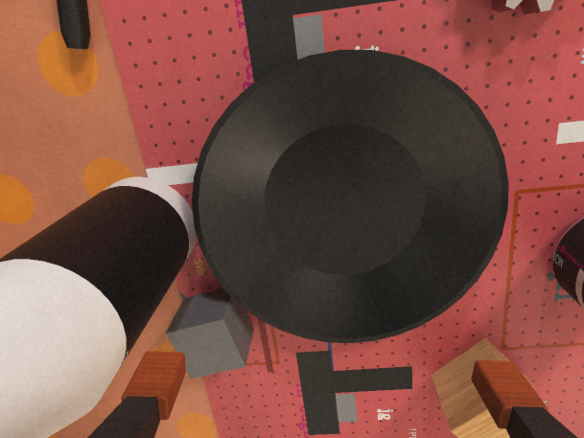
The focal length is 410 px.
proximity winner the bottle near (78, 306) vs the spot at pixel (158, 316): the bottle near (78, 306)
distance from camera to the plate near (350, 195): 201 millimeters
the cube near (211, 334) distance from the bottle near (78, 306): 93 millimeters
the cube near (211, 334) range from camera: 204 millimeters
sensor-to-spot at pixel (288, 373) distance: 252 millimeters
distance between the plate near (350, 195) and the spot at pixel (158, 316): 135 millimeters
